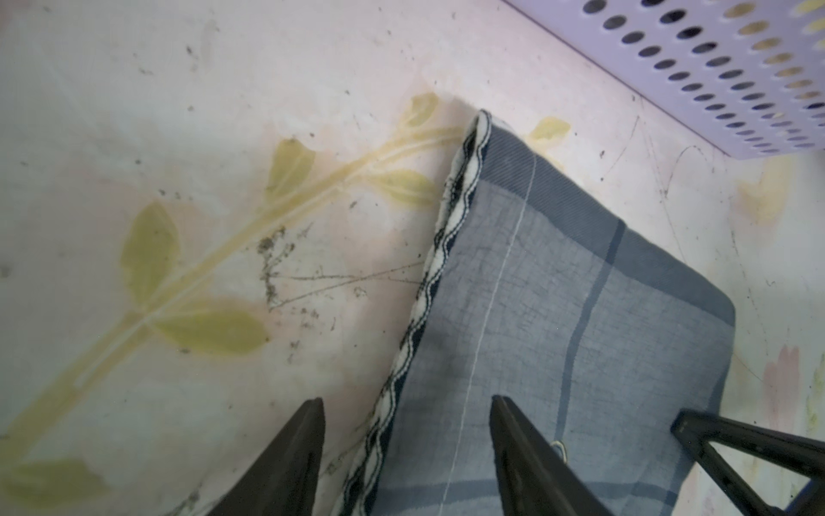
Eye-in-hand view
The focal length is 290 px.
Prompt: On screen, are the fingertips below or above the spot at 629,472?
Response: above

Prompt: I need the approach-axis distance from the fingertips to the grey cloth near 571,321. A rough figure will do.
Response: 5 cm

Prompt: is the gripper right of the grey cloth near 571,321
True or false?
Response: false

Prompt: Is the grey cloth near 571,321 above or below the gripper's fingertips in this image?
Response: above

